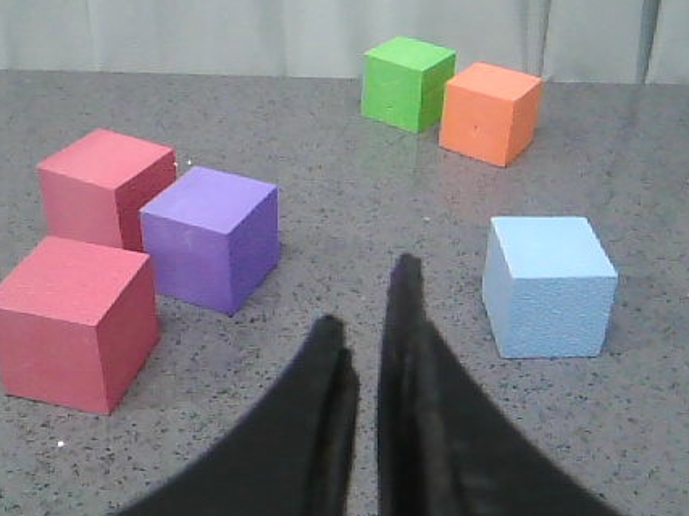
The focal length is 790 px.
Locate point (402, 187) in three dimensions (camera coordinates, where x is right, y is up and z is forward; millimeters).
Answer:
(45, 55, 615)

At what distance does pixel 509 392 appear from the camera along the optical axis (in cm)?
44.0

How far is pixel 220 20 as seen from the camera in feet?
2.483

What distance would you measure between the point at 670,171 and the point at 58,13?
57.6cm

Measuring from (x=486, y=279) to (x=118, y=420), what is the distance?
225mm

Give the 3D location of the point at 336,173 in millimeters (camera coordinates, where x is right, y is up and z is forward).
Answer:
(-7, 68, 629)

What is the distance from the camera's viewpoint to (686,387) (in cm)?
44.4

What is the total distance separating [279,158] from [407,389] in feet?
1.837

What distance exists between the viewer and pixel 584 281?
430 millimetres

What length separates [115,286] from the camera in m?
0.413

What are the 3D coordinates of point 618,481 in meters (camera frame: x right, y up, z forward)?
(0.134, -0.109, 0.393)

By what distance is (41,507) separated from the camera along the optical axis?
0.381 metres

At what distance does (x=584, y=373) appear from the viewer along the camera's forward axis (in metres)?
0.452

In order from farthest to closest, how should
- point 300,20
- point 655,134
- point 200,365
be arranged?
point 300,20
point 655,134
point 200,365

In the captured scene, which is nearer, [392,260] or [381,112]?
[392,260]

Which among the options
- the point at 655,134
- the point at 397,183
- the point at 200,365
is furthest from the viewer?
the point at 655,134

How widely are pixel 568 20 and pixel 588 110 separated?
3.61 inches

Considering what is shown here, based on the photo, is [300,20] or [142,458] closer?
[142,458]

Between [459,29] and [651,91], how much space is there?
0.668 ft

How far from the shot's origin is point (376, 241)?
1.818 feet

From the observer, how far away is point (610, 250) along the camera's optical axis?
0.549 metres

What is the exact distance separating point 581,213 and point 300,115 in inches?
10.63

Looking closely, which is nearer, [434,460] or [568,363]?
[434,460]
